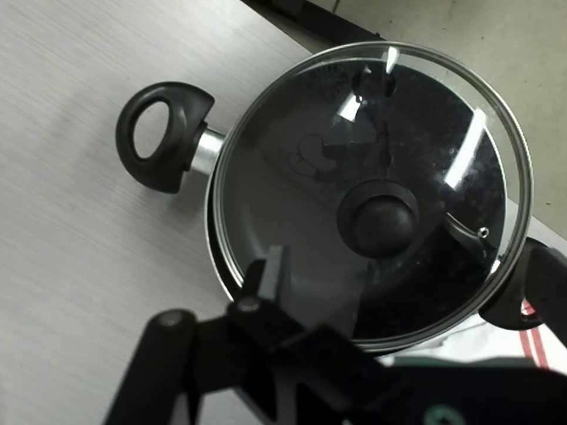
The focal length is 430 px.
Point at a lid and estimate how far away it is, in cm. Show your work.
Pixel: (373, 164)
Edge pixels: (248, 110), (508, 271)
Size in pixels = √((508 - 248)² + (271 - 110)²) = 306 px
Actual size ≈ 24.3 cm
Depth = focal length · actual size / size in pixels = 430 · 24.3 / 306 = 34.1 cm
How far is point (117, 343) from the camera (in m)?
0.432
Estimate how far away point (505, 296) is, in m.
0.367
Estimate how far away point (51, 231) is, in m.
0.408
